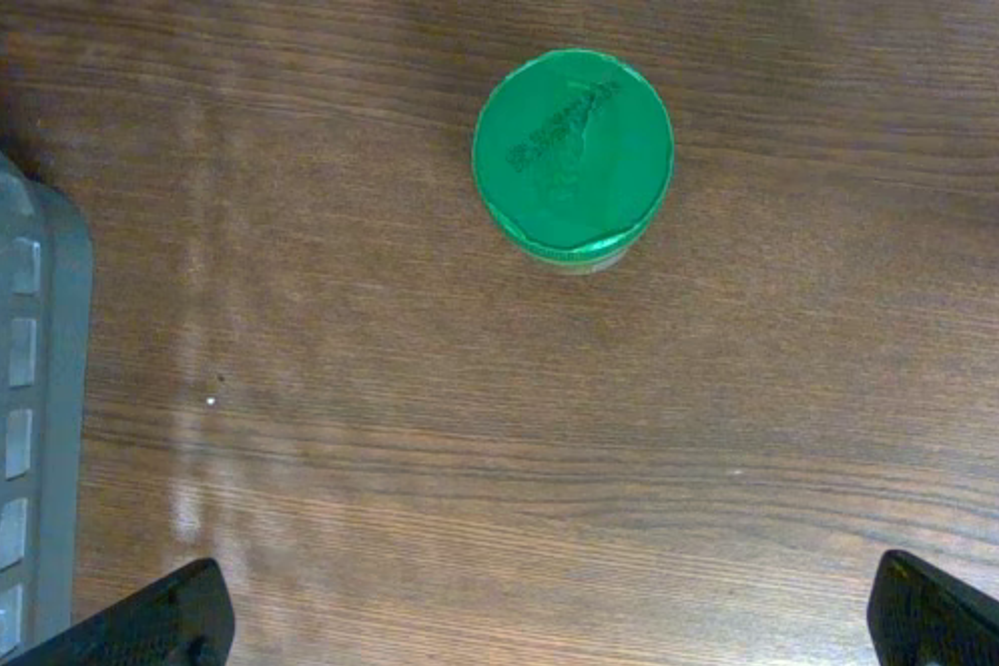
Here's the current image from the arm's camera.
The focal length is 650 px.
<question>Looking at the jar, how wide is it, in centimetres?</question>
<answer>6.6cm</answer>
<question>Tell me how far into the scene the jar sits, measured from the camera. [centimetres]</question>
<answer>21.0cm</answer>
